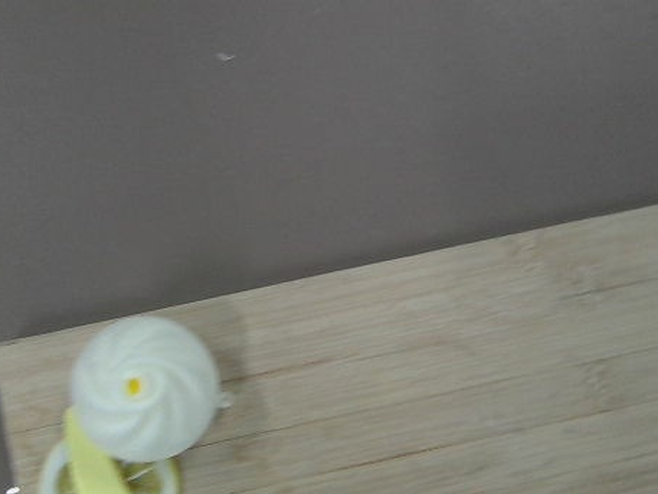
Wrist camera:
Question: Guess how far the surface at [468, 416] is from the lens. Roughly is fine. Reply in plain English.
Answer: From the look of it, the surface at [468, 416] is 291 mm from the camera.

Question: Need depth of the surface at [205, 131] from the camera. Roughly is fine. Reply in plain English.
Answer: The camera's distance to the surface at [205, 131] comes out to 333 mm.

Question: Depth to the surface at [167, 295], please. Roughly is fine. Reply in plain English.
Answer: Looking through the camera, the surface at [167, 295] is about 316 mm away.

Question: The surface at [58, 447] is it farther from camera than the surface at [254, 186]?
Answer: no

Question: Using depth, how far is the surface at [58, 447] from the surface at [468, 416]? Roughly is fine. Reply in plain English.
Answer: The distance separating the surface at [58, 447] and the surface at [468, 416] is roughly 178 mm.

